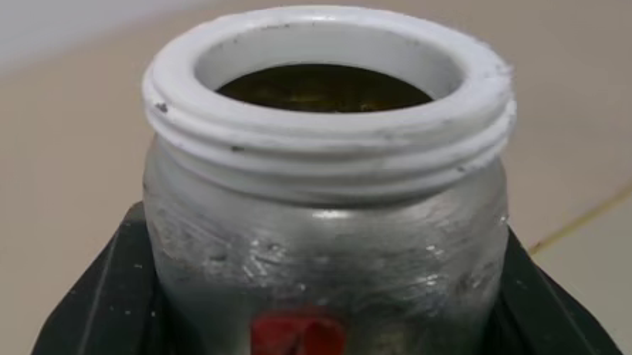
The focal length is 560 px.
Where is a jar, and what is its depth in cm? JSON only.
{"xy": [362, 219], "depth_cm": 5.5}
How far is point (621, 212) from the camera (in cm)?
25.9
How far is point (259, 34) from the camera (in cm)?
7.1
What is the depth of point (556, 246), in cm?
24.7
